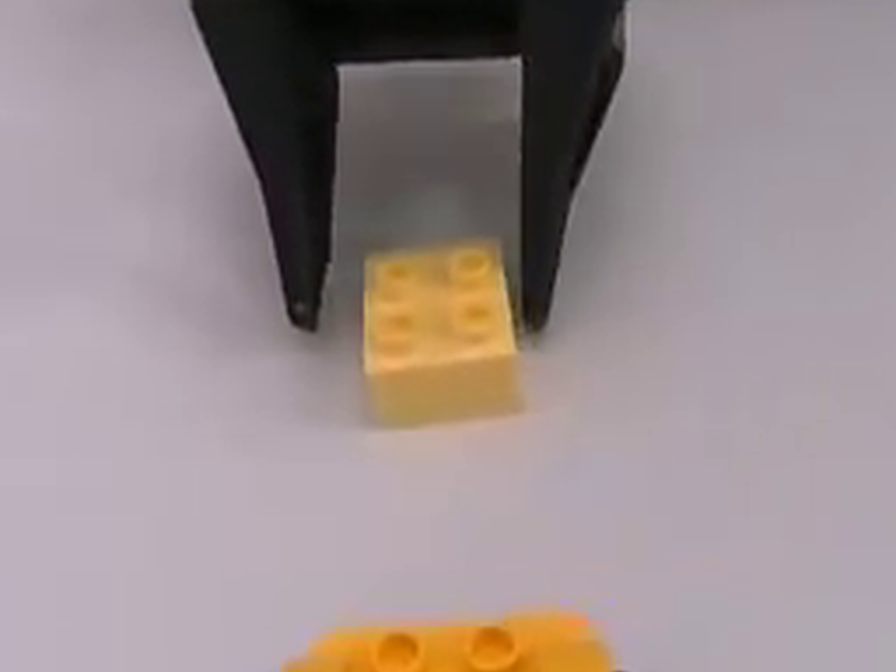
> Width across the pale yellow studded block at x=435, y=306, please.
3.2 cm
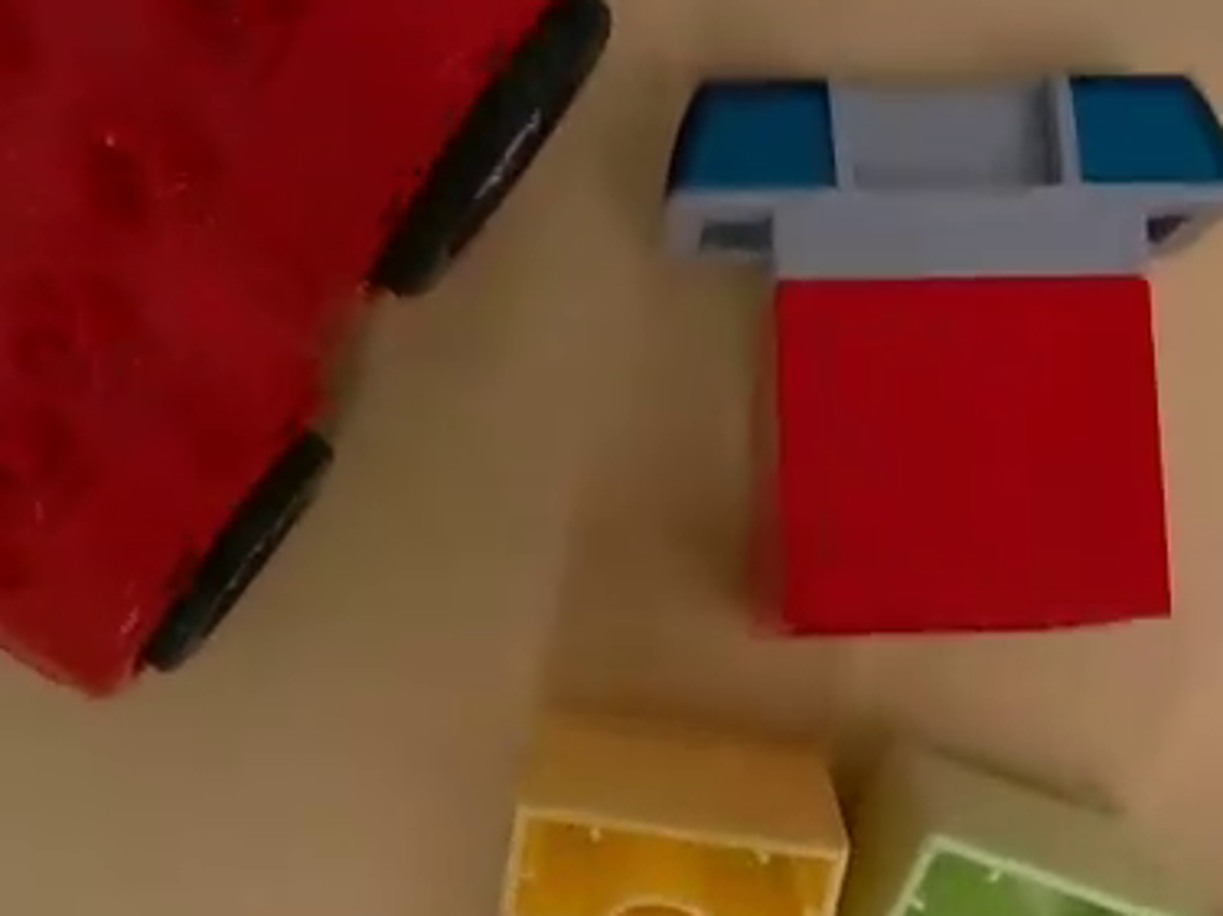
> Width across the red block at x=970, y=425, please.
3.3 cm
